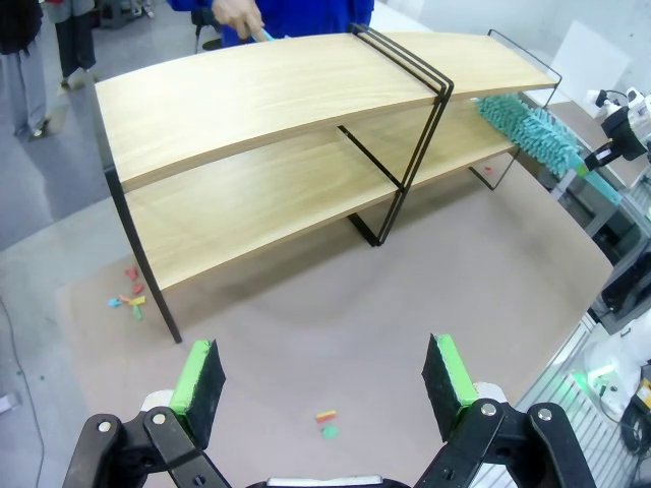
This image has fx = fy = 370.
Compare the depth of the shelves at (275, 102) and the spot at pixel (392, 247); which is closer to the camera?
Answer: the shelves at (275, 102)
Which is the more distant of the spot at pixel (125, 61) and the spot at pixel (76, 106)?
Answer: the spot at pixel (125, 61)
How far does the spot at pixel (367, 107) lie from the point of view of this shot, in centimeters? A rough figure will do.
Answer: about 39 centimeters
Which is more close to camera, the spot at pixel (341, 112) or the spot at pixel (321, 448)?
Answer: the spot at pixel (341, 112)
